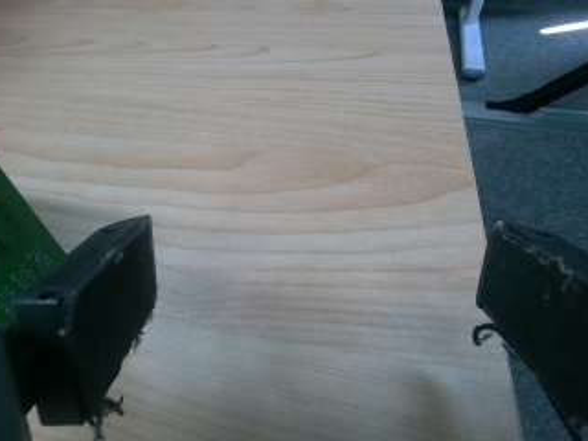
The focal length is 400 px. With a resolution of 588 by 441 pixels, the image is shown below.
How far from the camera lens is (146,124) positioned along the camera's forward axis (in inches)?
7.73

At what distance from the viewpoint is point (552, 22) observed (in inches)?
60.22

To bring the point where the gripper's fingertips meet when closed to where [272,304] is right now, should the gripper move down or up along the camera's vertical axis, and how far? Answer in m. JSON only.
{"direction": "down", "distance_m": 0.021}

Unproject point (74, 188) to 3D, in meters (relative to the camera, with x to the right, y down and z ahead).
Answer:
(-0.095, -0.014, 0.167)

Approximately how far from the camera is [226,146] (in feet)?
0.606

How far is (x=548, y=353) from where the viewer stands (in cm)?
7.6

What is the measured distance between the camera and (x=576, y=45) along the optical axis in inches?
55.83

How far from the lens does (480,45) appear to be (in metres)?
1.338

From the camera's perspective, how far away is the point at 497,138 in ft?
3.592

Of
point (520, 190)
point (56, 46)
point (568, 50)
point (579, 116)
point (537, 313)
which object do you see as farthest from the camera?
point (568, 50)

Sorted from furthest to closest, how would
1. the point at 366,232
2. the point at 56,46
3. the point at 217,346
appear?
the point at 56,46
the point at 366,232
the point at 217,346

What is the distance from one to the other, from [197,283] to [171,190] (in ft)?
0.161

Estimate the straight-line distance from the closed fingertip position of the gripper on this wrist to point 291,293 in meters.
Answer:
0.029

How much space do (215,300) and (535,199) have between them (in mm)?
1011

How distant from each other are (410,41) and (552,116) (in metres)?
1.131

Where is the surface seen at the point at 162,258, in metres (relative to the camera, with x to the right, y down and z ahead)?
(-0.048, 0.014, 0.144)

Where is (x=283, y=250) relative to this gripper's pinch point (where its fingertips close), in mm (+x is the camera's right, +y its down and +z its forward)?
(-8, 5, 34)

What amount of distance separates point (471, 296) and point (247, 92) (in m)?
0.149

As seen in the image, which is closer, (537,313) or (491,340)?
(537,313)

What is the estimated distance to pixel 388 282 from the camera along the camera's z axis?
0.452 ft

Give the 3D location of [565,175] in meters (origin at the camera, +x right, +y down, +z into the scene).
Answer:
(0.663, -0.110, 1.002)

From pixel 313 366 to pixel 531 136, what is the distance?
1.194 meters

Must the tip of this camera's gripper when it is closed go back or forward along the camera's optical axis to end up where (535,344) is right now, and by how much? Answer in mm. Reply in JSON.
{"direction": "back", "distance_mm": 33}

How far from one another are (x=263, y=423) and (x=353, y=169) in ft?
0.350

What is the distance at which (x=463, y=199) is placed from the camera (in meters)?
0.162

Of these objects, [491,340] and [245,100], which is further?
[245,100]
